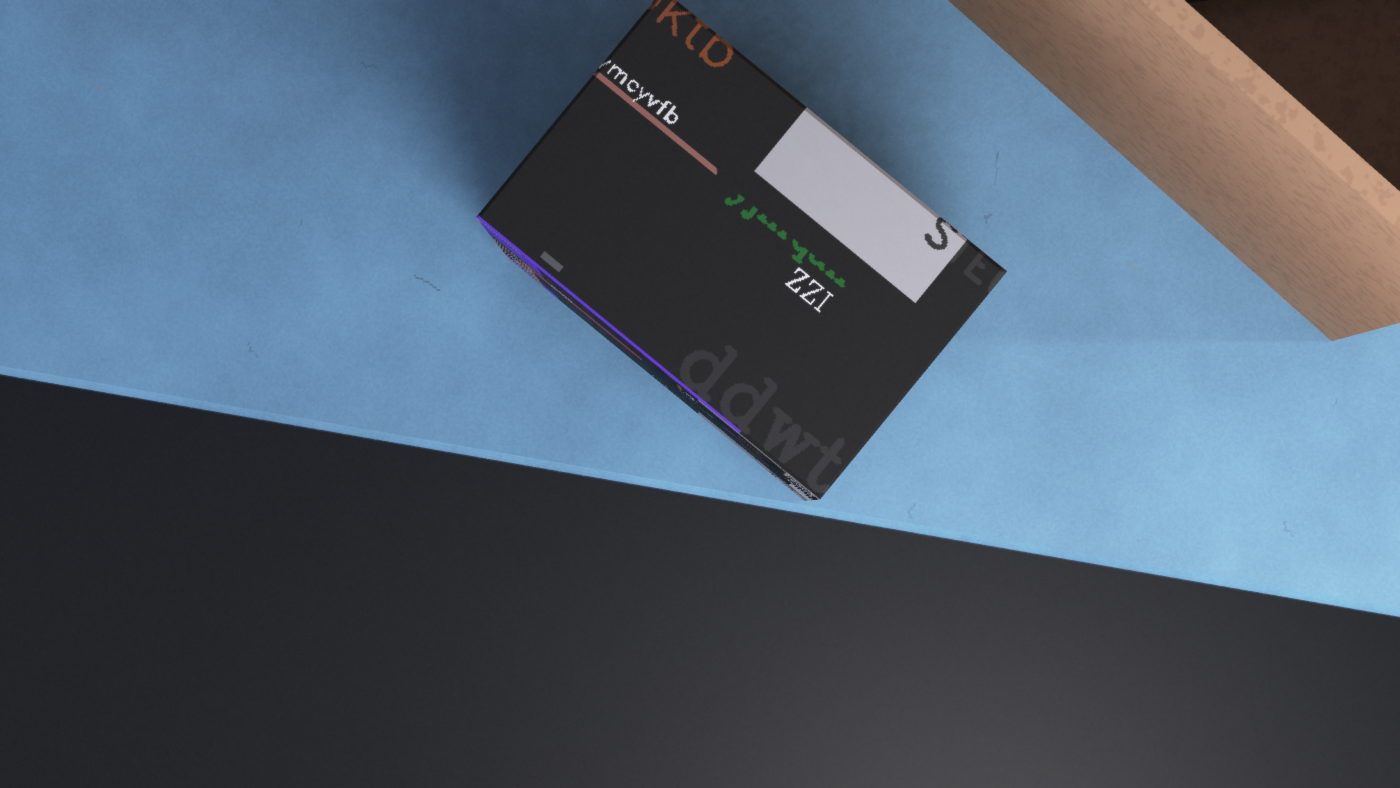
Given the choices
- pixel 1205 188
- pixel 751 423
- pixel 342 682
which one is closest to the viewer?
pixel 751 423

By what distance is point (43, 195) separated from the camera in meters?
1.152

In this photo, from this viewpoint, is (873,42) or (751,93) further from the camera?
(873,42)

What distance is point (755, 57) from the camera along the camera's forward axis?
1.153 m

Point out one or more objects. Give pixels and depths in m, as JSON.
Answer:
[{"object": "box", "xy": [738, 248], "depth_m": 0.991}]

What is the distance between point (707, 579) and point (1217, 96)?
91.0cm

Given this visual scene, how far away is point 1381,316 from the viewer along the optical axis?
1051mm

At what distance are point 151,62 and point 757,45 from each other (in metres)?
0.148

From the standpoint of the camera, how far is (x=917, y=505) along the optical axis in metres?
1.150

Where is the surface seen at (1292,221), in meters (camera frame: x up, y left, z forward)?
(0.038, -0.129, 1.031)

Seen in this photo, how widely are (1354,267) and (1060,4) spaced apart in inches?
3.35

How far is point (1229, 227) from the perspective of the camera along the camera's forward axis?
111.6 cm

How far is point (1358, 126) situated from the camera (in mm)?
1150

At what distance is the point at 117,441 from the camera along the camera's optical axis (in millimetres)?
1858

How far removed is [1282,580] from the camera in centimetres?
115.0

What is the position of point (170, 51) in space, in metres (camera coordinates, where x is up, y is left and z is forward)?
(0.084, 0.129, 1.153)

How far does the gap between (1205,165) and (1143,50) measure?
0.080 metres

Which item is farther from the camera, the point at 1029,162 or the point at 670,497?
the point at 670,497
